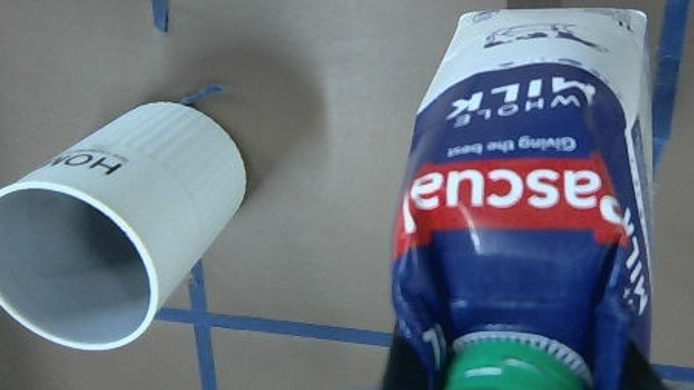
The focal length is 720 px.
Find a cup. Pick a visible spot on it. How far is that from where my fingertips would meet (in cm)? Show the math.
Where the fingertips would meet: pixel (507, 353), depth ≈ 16.0 cm
Cup: pixel (84, 245), depth ≈ 35.3 cm
Ahead = object depth - fingertip depth = 35.3 - 16.0 = 19.3 cm
Right of the fingertips ≈ -19.5 cm
Down from the fingertips ≈ 1.7 cm
Total distance = √(ahead² + right² + down²) = √(19.3² + (-19.5)² + 1.7²) = 27.5 cm
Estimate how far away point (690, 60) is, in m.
0.325
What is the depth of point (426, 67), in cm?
34.4
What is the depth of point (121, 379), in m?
0.448
